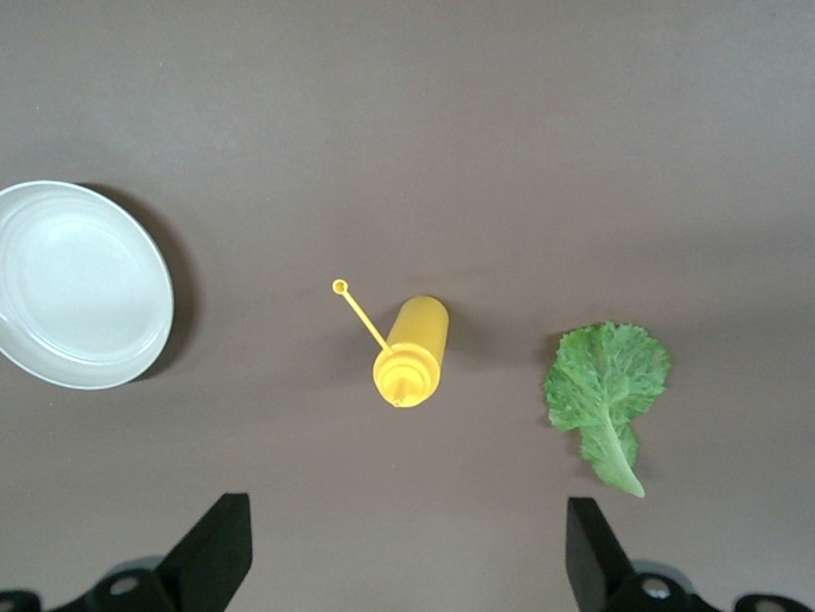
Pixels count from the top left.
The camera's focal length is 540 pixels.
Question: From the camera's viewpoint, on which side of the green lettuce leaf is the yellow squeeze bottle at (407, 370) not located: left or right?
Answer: right

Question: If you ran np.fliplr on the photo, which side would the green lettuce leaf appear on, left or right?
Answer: left

